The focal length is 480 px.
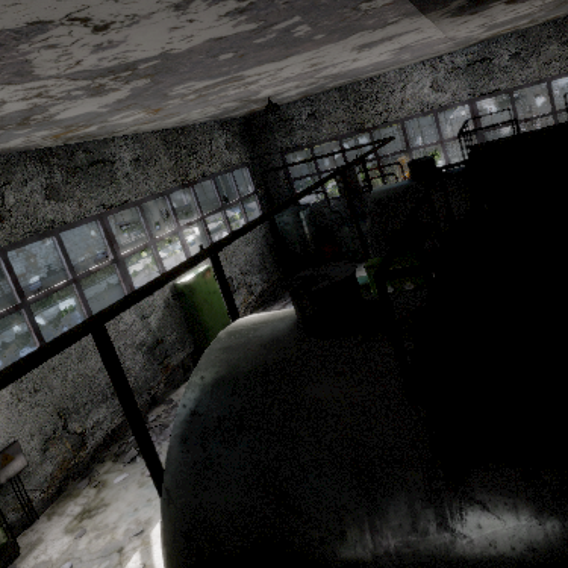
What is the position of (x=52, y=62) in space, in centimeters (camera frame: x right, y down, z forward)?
(-219, -215, 477)

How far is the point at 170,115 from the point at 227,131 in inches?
265

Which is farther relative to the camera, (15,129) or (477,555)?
(15,129)

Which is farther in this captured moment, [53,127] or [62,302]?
[62,302]

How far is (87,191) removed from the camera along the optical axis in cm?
1264

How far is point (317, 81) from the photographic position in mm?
13247

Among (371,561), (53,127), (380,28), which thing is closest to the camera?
(371,561)

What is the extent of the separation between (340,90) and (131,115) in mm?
10270

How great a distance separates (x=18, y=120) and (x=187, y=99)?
3.36m

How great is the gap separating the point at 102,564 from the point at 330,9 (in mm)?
9061

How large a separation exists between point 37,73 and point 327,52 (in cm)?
522

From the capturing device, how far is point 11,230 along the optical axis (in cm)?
1091

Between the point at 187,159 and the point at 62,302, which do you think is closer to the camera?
the point at 187,159

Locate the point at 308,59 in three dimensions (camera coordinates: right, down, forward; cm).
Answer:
(47, -430, 877)

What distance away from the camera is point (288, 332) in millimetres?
5145

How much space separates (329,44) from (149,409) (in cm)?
1013

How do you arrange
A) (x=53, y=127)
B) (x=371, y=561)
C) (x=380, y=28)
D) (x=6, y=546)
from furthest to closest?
(x=6, y=546) → (x=53, y=127) → (x=380, y=28) → (x=371, y=561)

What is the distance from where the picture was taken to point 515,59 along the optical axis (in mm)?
15065

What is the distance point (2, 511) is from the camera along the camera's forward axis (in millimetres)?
10359

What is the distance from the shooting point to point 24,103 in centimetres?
635

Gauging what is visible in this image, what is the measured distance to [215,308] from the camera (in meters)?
15.8

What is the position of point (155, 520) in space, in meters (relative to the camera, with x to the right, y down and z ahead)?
(-2.10, 3.96, 9.49)

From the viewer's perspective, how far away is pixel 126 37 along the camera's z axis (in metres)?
4.49
